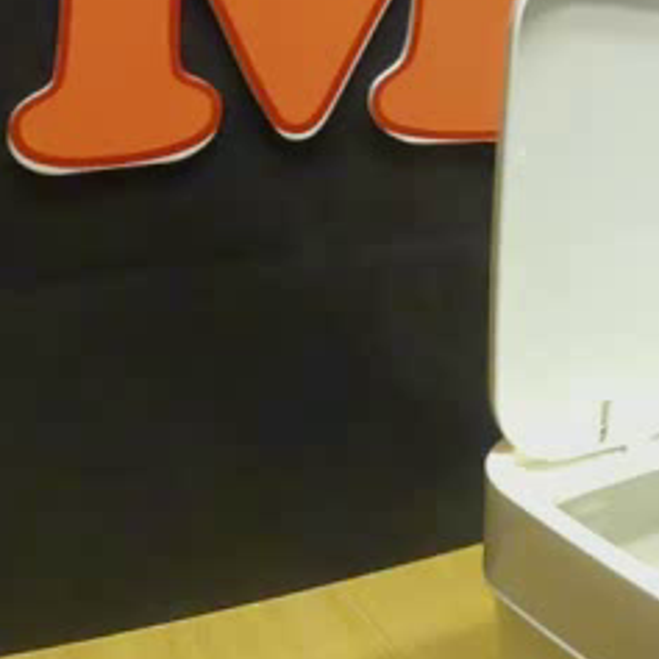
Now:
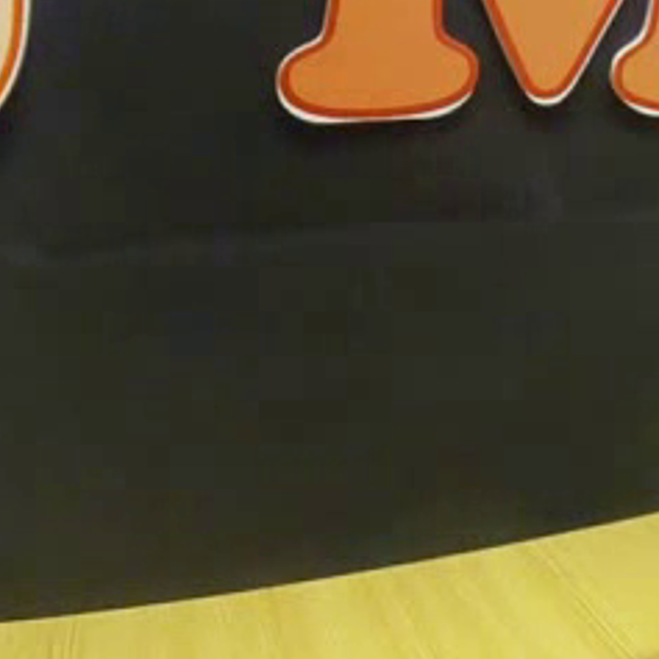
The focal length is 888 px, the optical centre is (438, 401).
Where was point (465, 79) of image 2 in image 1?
[206, 118]
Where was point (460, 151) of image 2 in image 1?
[211, 194]
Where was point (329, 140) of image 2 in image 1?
[71, 190]
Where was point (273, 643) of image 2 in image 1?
out of view
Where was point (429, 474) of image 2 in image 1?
[204, 523]
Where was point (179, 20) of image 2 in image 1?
out of view
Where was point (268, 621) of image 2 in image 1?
out of view
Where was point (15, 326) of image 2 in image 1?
out of view
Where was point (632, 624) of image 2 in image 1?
out of view
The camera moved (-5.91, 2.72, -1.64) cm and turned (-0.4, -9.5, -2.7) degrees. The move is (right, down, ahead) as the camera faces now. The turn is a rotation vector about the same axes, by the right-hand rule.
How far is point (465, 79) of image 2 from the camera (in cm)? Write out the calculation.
Match in image 1: (206, 118)
Lens distortion: too large to triangulate
Depth ≈ 49.8 cm
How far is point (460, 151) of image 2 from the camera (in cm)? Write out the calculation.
Match in image 1: (211, 194)
Lens distortion: too large to triangulate
Depth ≈ 52.3 cm
